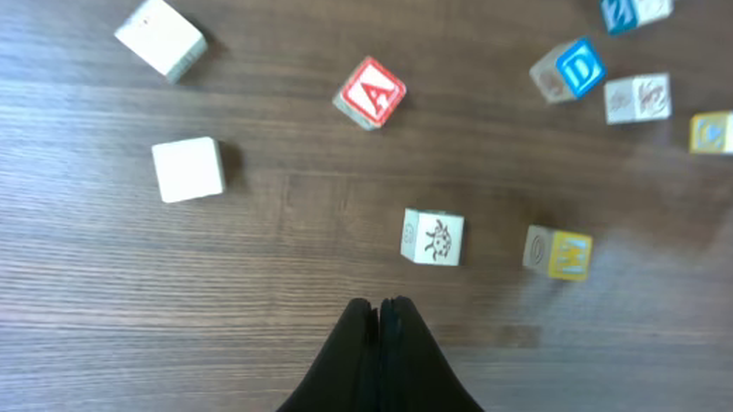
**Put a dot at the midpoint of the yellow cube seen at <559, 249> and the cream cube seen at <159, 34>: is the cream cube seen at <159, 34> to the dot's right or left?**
Left.

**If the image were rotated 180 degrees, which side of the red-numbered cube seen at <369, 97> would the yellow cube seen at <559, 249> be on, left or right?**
Left.

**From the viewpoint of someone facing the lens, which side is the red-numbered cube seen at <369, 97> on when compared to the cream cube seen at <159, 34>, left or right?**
Left.

